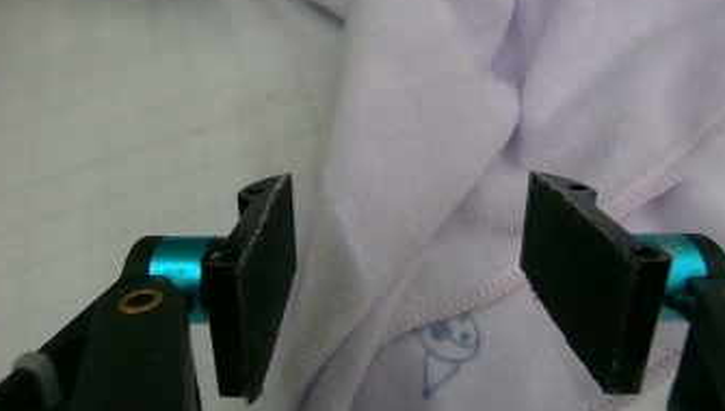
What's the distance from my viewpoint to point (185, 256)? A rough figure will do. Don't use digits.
Eight centimetres.

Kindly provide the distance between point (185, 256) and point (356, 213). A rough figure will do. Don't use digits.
Six centimetres.

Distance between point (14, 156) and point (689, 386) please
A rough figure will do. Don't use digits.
Twenty-four centimetres.

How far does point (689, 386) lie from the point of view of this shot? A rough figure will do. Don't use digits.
Seven centimetres.

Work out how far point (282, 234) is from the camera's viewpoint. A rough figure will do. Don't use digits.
Nine centimetres.

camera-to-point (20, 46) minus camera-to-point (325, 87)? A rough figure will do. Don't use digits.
Four centimetres.

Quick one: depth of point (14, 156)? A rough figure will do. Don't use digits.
Twenty centimetres.

